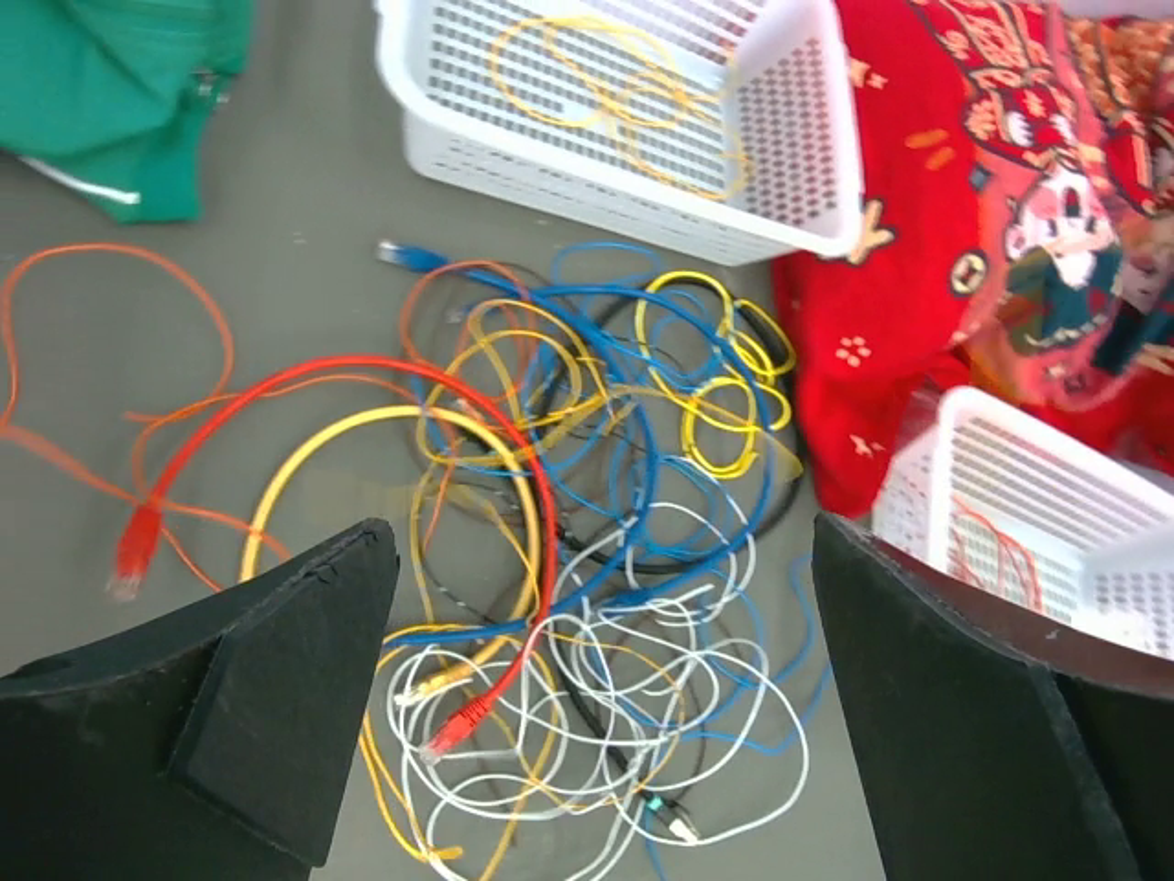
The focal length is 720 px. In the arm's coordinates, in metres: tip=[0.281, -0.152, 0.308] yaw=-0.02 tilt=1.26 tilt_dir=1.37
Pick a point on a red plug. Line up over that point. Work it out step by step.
Red plug: pixel (140, 540)
Spot straight below the gripper: (353, 635)
Error right in the image ~ -0.109 m
Error up in the image ~ 0.042 m
Image right, in the arm's axes = (cos(yaw), sin(yaw)) = (cos(-0.02), sin(-0.02)) = (1.000, -0.020)
Image up, in the arm's axes = (-sin(yaw), cos(yaw)) = (0.020, 1.000)
Move = error right * image right + error up * image up = -0.109 * (1.000, -0.020) + 0.042 * (0.020, 1.000) = (-0.108, 0.044) m
New position = tip + move = (0.281, -0.152) + (-0.108, 0.044) = (0.173, -0.108) m
Length of the move = sqrt((-0.108)**2 + 0.044**2) = 0.117 m
Lined up to begin with (within 0.02 m)? 0.117 >= 0.02, so no
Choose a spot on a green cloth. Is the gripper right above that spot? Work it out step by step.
Green cloth: pixel (116, 81)
Spot straight below the gripper: (353, 635)
Error right in the image ~ -0.152 m
Error up in the image ~ 0.243 m
Image right, in the arm's axes = (cos(yaw), sin(yaw)) = (cos(-0.02), sin(-0.02)) = (1.000, -0.020)
Image up, in the arm's axes = (-sin(yaw), cos(yaw)) = (0.020, 1.000)
Move = error right * image right + error up * image up = -0.152 * (1.000, -0.020) + 0.243 * (0.020, 1.000) = (-0.147, 0.246) m
New position = tip + move = (0.281, -0.152) + (-0.147, 0.246) = (0.134, 0.094) m
Length of the move = sqrt((-0.147)**2 + 0.246**2) = 0.287 m
Lined up (within 0.02 m)? 0.287 >= 0.02, so no
